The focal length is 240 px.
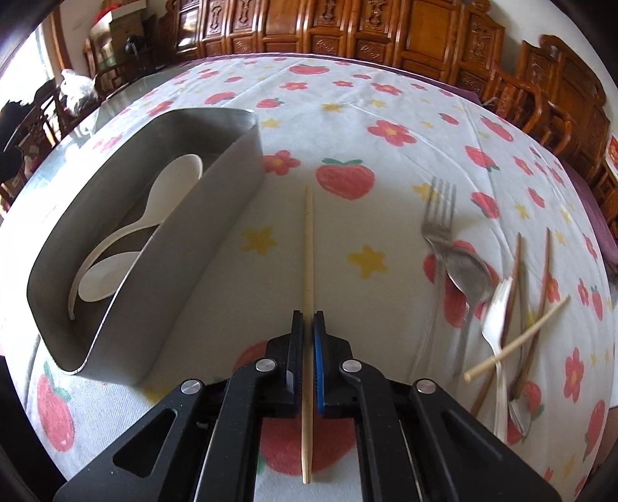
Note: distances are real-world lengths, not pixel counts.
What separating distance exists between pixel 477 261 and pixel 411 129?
184 millimetres

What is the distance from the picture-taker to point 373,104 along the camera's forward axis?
26.8cm

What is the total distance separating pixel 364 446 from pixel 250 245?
13.3cm

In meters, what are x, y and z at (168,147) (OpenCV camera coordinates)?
(-0.135, -0.111, 0.184)

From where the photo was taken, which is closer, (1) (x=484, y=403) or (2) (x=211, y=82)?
(1) (x=484, y=403)

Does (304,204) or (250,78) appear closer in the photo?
(304,204)

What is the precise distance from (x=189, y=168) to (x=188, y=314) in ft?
0.350

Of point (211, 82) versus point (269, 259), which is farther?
point (211, 82)

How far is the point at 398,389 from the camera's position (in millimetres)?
72

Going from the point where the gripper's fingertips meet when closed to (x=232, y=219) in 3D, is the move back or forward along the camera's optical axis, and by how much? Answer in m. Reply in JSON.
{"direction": "forward", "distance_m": 0.028}

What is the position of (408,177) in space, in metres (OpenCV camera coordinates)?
(0.090, -0.074, 0.190)

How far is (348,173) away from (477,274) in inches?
5.20

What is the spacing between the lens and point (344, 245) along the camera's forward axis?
0.155m

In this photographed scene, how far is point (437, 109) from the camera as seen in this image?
0.933 feet

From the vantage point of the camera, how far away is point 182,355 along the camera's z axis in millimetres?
118

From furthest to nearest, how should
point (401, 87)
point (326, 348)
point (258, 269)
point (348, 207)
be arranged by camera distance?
1. point (401, 87)
2. point (348, 207)
3. point (258, 269)
4. point (326, 348)

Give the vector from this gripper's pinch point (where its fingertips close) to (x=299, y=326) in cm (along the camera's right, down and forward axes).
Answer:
(-0.5, -0.6, -2.0)

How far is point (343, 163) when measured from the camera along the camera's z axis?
0.645ft

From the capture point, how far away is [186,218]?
4.31 inches

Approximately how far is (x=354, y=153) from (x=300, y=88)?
0.635 ft

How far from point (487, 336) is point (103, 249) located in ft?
0.938

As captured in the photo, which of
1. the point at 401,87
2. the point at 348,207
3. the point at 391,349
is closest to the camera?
the point at 391,349

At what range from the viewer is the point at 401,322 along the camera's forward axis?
0.424ft

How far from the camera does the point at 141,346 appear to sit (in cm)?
9.7

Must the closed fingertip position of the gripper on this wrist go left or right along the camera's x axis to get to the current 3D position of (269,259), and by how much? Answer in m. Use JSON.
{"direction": "left", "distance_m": 0.026}

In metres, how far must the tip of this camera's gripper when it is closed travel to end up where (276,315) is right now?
0.020

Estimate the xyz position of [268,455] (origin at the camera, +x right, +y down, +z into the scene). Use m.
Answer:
(-0.021, 0.103, 0.093)
